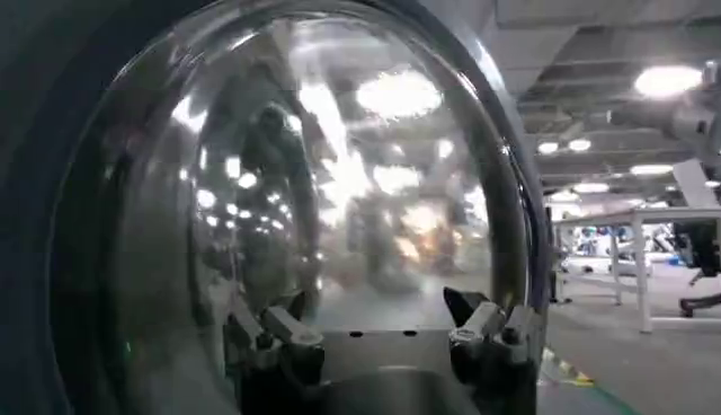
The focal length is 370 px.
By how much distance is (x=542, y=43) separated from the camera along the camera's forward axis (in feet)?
16.86

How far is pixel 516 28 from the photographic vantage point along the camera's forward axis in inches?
191.82

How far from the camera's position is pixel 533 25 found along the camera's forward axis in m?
4.80
